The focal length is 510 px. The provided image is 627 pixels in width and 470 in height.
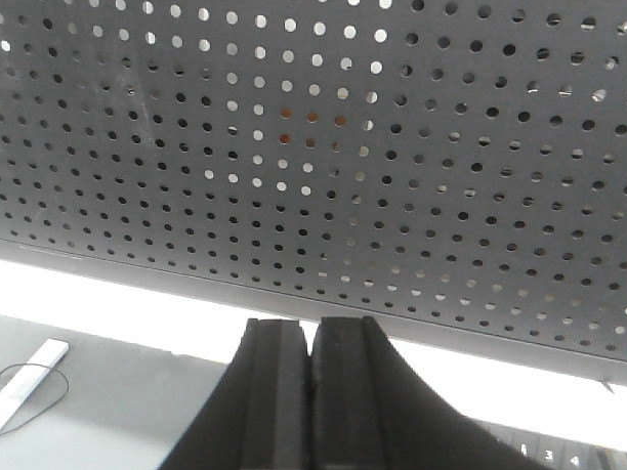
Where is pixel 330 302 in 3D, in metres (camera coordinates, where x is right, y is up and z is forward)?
(0.012, -0.048, 0.363)

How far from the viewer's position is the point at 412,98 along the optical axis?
26.9 centimetres

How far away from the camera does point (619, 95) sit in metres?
0.25

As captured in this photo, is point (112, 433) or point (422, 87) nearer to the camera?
point (422, 87)

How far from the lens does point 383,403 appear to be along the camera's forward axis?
82 millimetres

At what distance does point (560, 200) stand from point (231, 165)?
0.631 feet

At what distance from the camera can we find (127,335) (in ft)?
1.27

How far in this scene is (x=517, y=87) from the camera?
257 millimetres

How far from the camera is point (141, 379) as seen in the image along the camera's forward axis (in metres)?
1.19

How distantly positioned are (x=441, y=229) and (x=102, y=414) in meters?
1.07

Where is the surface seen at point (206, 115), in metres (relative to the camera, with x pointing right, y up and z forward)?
(-0.064, 0.072, 0.304)

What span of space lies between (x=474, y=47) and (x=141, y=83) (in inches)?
7.48

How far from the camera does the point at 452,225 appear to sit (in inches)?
12.03

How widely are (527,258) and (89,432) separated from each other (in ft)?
3.52

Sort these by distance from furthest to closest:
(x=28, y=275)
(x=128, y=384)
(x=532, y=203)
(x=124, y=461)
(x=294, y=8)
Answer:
(x=128, y=384)
(x=124, y=461)
(x=28, y=275)
(x=532, y=203)
(x=294, y=8)

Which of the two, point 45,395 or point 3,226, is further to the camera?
point 45,395

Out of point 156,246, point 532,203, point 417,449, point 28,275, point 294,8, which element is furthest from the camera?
point 28,275

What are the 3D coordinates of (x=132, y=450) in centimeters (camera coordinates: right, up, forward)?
(-39.3, -46.8, 113.3)

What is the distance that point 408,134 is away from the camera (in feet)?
0.92

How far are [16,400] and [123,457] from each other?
0.32 meters

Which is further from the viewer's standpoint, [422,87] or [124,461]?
[124,461]

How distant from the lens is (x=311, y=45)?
0.27m
